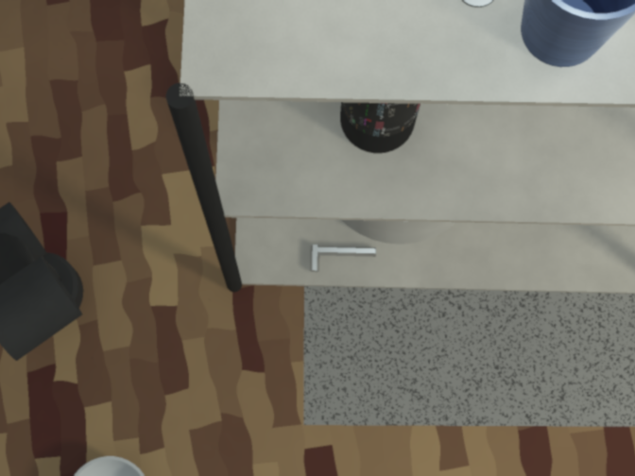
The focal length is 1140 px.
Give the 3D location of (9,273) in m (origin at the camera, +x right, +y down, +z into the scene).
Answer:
(-0.232, 0.027, 0.850)

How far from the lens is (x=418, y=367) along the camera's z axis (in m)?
1.116

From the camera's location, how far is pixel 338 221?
114.7 centimetres

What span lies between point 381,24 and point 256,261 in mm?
512

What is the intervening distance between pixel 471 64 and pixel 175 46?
0.608 m

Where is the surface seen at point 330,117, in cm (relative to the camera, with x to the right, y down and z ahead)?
(1.0, -9.6, 90.8)

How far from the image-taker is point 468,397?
110.9 centimetres

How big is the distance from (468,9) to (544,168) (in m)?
0.269

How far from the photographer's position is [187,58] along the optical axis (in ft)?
2.128

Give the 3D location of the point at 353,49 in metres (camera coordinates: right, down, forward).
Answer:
(0.021, -0.108, 0.651)

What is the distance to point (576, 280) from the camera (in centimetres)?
113.4

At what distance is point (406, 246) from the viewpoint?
1141 mm

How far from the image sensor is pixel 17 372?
3.643 ft

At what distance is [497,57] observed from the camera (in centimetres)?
65.0

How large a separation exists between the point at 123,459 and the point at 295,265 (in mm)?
252

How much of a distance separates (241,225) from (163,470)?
25.4 centimetres

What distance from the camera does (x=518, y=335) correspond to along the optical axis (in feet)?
3.690

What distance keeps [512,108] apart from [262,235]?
32.9 centimetres
